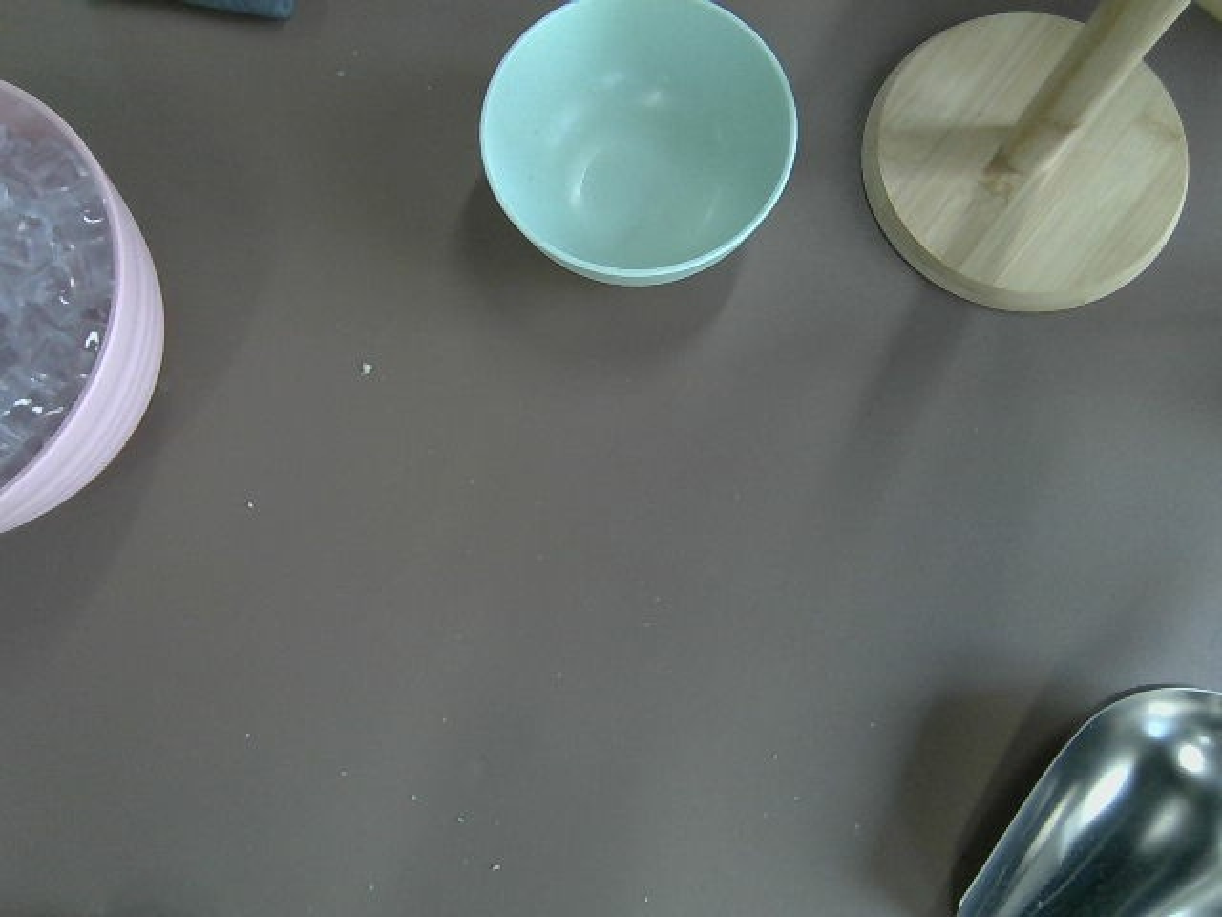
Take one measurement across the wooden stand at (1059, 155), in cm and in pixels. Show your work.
True span ≈ 14.9 cm
Edge pixels: (863, 155), (1186, 155)
Span in the image = 1186 − 863 = 323 px
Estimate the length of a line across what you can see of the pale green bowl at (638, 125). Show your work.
True span ≈ 13.2 cm
Edge pixels: (482, 142), (795, 142)
Span in the image = 795 − 482 = 313 px
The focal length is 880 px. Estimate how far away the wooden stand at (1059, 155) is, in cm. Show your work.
Depth = focal length × true span ÷ span in the image = 880 × 14.9 ÷ 323 = 40.6 cm
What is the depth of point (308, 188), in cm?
43.6
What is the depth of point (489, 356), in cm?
41.6
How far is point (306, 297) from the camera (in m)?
0.425
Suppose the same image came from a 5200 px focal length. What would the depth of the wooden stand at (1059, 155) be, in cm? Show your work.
Depth = focal length × true span ÷ span in the image = 5200 × 14.9 ÷ 323 = 239.9 cm
